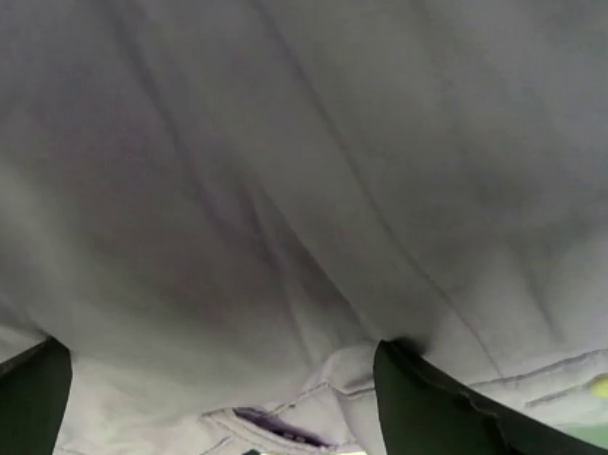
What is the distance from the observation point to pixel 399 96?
0.299 ft

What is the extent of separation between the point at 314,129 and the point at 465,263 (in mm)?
44

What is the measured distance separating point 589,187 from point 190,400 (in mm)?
102

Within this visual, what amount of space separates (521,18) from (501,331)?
0.242 feet

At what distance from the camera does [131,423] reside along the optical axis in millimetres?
151

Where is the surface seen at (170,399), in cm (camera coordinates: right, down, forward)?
(-3.5, 4.5, 14.3)

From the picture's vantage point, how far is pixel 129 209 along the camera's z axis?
0.338ft

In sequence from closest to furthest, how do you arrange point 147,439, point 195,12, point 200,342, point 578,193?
1. point 195,12
2. point 578,193
3. point 200,342
4. point 147,439

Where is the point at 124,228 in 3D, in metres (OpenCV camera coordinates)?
(-0.034, 0.000, 0.106)

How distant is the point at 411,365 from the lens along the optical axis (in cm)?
12.1

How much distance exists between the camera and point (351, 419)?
158mm

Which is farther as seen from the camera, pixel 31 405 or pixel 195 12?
pixel 31 405

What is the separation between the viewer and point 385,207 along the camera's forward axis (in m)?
0.107

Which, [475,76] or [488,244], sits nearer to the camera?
[475,76]

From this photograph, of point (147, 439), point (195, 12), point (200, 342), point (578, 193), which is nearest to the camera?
point (195, 12)

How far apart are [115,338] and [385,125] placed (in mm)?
77

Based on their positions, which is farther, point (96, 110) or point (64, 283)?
point (64, 283)

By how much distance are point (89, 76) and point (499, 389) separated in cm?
12.6

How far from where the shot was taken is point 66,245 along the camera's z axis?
10.8 cm

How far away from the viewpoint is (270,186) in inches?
4.01

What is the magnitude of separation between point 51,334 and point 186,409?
42 millimetres

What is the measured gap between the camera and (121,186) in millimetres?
99

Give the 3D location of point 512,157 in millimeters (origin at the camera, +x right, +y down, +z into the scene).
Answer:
(35, -11, 100)
